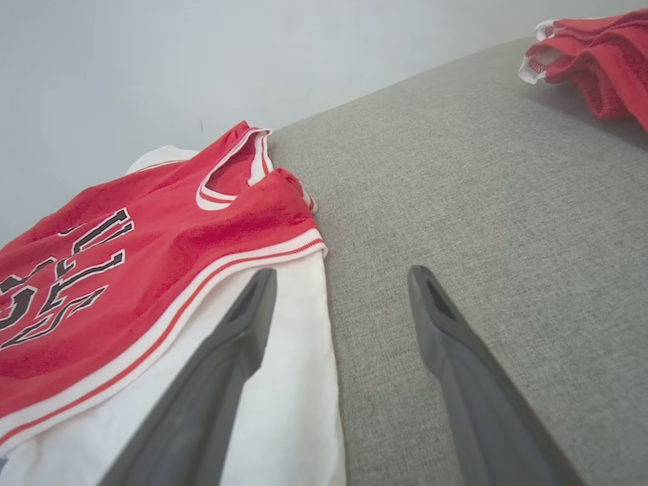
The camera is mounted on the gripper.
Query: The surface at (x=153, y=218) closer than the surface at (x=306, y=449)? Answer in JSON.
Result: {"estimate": false}
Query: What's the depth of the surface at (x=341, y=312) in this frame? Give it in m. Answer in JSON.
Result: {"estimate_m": 0.150}
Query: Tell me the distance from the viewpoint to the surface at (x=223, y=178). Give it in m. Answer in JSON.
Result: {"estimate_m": 0.292}
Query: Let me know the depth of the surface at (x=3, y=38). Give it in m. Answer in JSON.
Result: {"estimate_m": 0.469}
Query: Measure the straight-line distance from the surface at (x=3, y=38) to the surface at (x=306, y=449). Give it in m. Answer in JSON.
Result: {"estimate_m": 0.648}
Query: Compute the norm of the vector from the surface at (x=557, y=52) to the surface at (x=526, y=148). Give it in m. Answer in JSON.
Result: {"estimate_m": 0.068}
